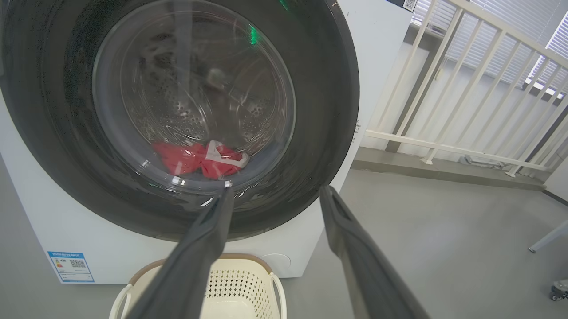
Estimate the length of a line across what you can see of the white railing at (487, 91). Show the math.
Actual size ≈ 89.1 cm
Endpoints: (460, 155), (514, 29)
Apparent size = sqrt((514 - 460)^2 + (155 - 29)^2) = 137 px
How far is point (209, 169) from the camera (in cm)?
44.1
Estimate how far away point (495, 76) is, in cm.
144.2
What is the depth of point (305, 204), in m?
0.405
